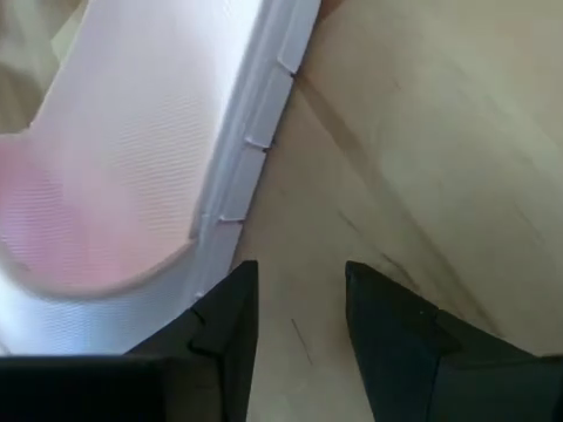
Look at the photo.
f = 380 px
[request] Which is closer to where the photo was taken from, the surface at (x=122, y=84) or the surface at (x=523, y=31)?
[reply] The surface at (x=523, y=31).
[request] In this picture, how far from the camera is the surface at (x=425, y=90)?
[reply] 11.1 centimetres.
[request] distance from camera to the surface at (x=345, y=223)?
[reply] 11.7 centimetres.
